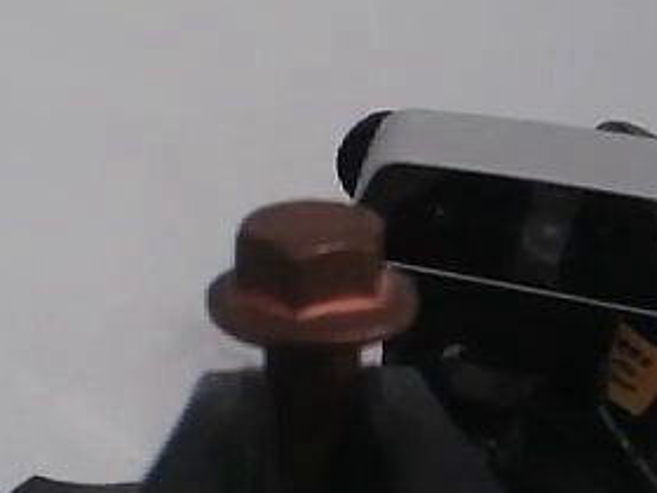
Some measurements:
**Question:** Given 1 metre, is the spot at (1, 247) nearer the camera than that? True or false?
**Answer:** true

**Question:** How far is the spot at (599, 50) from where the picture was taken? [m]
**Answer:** 0.666 metres

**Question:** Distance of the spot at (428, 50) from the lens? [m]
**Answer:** 0.665 metres

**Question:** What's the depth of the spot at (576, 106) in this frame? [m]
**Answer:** 0.678 metres

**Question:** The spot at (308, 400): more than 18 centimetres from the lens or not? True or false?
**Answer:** false

